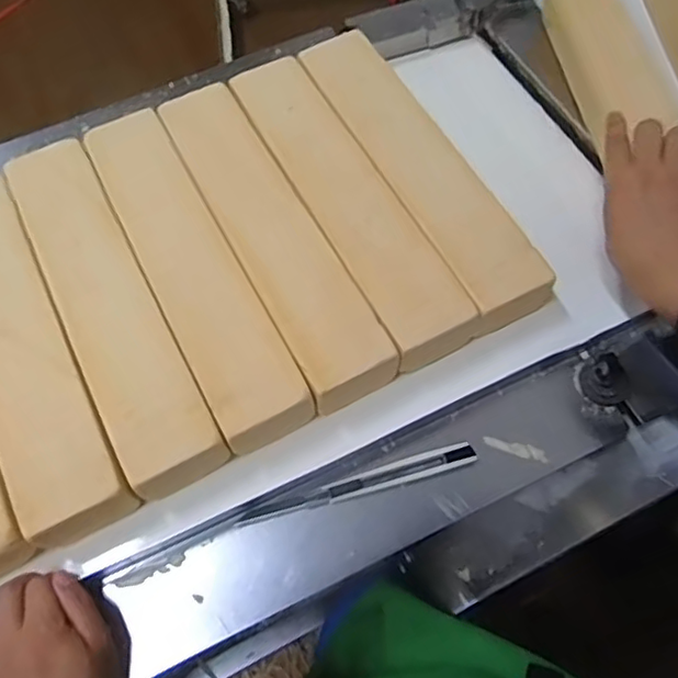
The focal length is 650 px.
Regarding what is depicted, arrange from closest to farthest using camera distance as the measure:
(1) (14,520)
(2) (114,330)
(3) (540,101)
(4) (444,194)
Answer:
(1) (14,520)
(2) (114,330)
(4) (444,194)
(3) (540,101)

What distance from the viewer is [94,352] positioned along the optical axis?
53.2 cm

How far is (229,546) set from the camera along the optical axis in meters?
0.506

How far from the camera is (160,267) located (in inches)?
22.40

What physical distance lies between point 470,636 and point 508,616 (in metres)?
0.862

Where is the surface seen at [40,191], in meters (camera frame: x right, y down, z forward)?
(-0.279, -0.138, 0.603)

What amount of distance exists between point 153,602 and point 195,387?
16.5 centimetres

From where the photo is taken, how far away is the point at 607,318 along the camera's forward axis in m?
0.600

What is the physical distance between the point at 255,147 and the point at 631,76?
1.261ft

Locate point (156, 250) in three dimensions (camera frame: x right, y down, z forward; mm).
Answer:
(-163, -79, 577)

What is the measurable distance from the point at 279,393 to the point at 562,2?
1.726 feet

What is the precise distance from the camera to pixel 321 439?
554 millimetres

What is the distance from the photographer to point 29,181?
60.9cm

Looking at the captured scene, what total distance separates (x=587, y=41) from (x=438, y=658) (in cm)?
65.5

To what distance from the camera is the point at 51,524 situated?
18.64 inches

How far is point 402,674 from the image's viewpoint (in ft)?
2.110

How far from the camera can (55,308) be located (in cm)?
55.2

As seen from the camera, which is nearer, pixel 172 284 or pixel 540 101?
pixel 172 284

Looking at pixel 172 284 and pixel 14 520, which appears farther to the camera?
pixel 172 284

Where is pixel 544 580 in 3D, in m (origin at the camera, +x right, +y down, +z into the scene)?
(0.448, 0.527, 1.407)

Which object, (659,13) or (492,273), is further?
(659,13)

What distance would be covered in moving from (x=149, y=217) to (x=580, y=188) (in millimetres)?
451

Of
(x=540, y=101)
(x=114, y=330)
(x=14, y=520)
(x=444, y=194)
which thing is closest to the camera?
(x=14, y=520)
